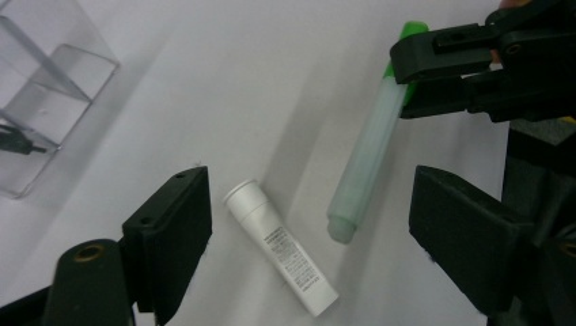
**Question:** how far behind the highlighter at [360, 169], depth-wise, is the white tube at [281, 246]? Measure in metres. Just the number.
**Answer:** 0.049

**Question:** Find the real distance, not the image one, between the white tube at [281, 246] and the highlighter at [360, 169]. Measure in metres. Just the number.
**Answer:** 0.076

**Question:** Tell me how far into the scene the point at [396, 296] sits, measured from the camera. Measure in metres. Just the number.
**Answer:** 0.188

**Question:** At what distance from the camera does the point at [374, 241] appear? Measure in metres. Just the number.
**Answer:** 0.201

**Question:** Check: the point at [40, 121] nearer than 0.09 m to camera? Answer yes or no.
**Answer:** no

